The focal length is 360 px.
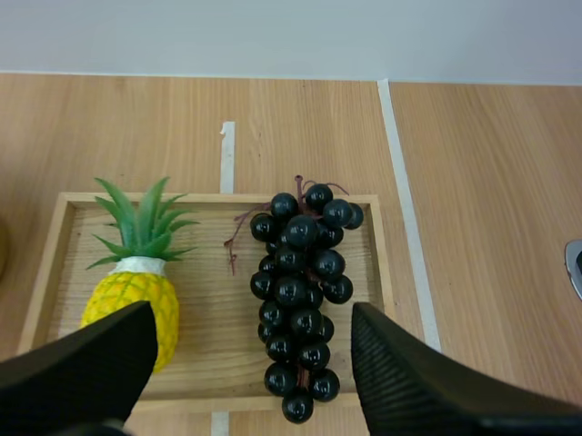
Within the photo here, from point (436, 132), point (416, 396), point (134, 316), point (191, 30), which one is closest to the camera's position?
point (416, 396)

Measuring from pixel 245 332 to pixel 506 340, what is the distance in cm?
21.1

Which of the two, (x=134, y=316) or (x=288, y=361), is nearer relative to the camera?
(x=134, y=316)

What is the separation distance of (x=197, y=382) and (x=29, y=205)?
0.690 ft

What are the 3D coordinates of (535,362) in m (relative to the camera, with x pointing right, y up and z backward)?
(0.193, -0.114, -0.281)

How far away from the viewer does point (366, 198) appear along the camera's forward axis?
30.1 centimetres

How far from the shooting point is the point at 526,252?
0.32 meters

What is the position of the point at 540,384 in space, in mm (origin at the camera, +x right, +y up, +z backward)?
(193, -129, -274)

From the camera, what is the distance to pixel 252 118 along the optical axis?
35.2 cm

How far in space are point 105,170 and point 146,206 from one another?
0.10m

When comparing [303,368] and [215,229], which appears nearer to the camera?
[303,368]

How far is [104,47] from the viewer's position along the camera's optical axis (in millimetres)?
332

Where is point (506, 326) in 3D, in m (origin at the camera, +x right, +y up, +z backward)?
(0.175, -0.088, -0.290)

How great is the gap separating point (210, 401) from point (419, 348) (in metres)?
0.20

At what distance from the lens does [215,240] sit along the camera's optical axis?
0.29m

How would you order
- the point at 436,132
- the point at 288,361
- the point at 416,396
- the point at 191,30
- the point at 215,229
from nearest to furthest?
1. the point at 416,396
2. the point at 288,361
3. the point at 215,229
4. the point at 191,30
5. the point at 436,132

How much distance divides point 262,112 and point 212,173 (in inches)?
3.31

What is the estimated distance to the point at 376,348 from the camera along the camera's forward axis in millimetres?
92

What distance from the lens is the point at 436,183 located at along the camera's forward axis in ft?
1.11

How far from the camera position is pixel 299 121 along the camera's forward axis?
35.5 centimetres

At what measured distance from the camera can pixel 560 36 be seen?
0.34m

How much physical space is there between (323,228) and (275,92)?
0.592ft

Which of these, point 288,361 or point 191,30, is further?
point 191,30
